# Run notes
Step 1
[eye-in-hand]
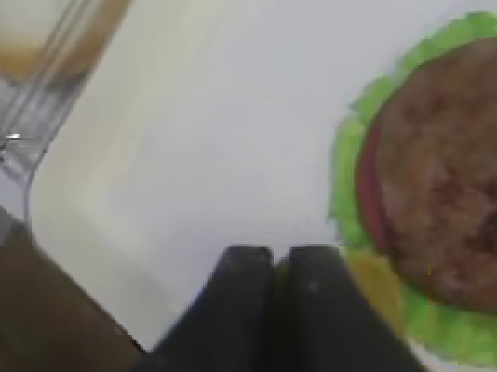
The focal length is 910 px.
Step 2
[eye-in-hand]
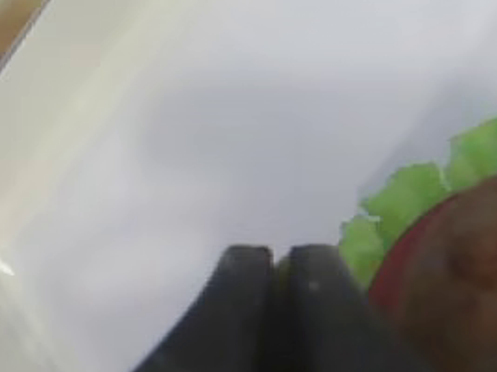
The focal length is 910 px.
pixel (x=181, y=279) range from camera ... 25.7cm
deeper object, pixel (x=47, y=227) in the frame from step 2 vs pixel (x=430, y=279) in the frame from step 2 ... Pixel (x=47, y=227) in the frame from step 2
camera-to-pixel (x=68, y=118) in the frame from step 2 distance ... 28.5cm
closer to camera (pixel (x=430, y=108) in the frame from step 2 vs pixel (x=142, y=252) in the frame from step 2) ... Pixel (x=430, y=108) in the frame from step 2
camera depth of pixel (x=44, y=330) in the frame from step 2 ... 28.3cm
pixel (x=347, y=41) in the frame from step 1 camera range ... 35.9cm
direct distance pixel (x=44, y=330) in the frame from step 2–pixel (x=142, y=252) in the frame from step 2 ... 4.3cm
